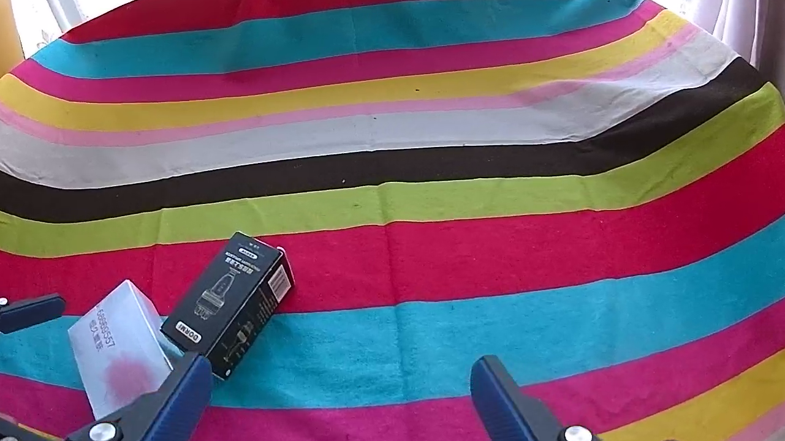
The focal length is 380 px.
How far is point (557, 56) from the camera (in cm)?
34.9
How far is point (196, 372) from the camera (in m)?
0.102
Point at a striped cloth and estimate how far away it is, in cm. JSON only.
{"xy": [515, 160], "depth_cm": 30.5}
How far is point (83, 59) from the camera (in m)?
0.387
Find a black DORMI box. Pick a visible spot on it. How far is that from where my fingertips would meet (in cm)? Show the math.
Where the fingertips would meet: pixel (345, 356), depth ≈ 12.9 cm
Black DORMI box: pixel (229, 304), depth ≈ 20.8 cm
Ahead = object depth − fingertip depth = 20.8 − 12.9 = 7.9 cm
Right of the fingertips ≈ -6.6 cm
Down from the fingertips ≈ -0.7 cm
Straight-line distance = √(ahead² + right² + down²) = √(7.9² + (-6.6)² + (-0.7)²) = 10.3 cm
